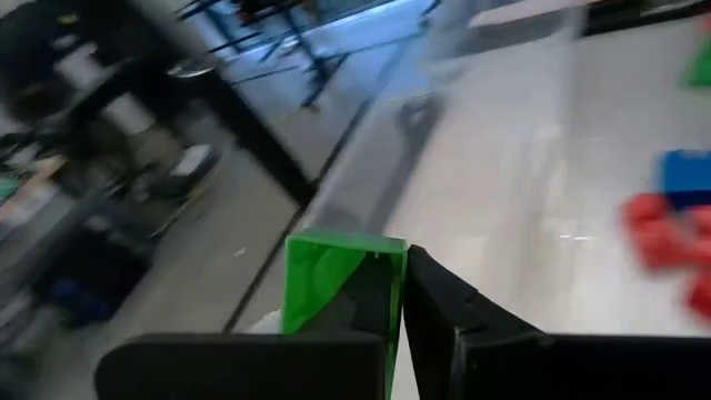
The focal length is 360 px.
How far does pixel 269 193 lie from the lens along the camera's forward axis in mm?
2327

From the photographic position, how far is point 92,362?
202.1 cm

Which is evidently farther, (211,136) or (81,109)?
(211,136)

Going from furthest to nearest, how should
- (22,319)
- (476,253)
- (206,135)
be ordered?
(206,135), (22,319), (476,253)

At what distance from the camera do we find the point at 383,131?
0.68 meters

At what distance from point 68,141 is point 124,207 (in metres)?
0.56

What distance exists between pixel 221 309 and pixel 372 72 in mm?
1783

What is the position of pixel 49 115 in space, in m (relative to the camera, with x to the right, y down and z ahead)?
(-2.057, -0.595, 2.368)

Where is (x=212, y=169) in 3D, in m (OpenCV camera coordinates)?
(-1.206, -0.289, 2.968)

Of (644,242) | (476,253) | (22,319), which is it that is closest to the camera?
(644,242)

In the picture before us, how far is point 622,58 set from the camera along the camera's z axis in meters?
0.50

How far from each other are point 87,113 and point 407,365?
299.6cm

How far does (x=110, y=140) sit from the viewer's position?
8.590 feet

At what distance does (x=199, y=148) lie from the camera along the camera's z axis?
9.668 ft

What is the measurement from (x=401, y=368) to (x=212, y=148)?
2.95 metres

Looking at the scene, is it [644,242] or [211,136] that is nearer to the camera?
[644,242]

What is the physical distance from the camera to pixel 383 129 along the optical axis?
67.7 cm

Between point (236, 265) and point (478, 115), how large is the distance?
68.27 inches

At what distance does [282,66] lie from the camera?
327.9 centimetres

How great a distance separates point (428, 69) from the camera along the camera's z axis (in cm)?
73.9

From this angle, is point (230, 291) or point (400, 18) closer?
point (230, 291)

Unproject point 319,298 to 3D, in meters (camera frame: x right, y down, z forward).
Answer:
(-0.011, 0.026, 0.100)

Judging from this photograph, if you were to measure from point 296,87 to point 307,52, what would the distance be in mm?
303
